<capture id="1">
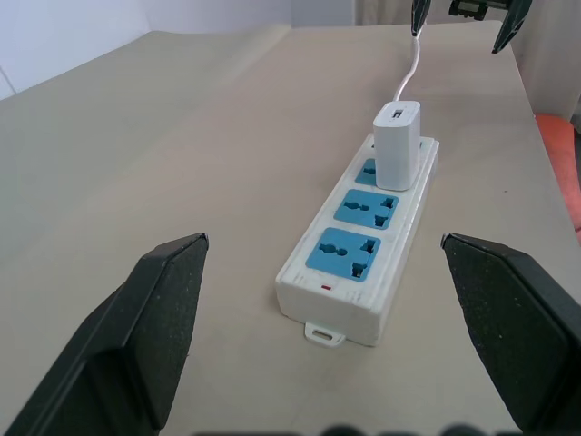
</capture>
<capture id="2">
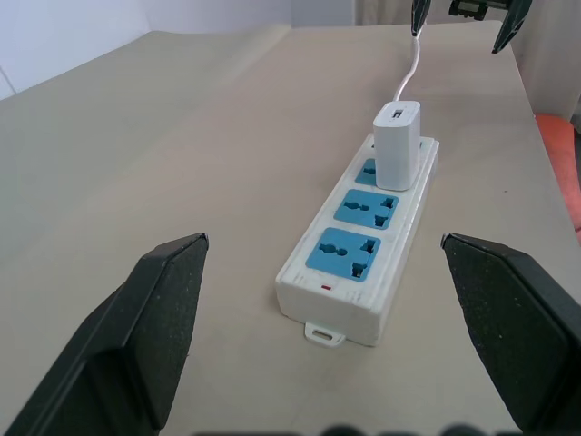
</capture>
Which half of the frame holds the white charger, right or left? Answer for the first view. right
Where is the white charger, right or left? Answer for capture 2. right
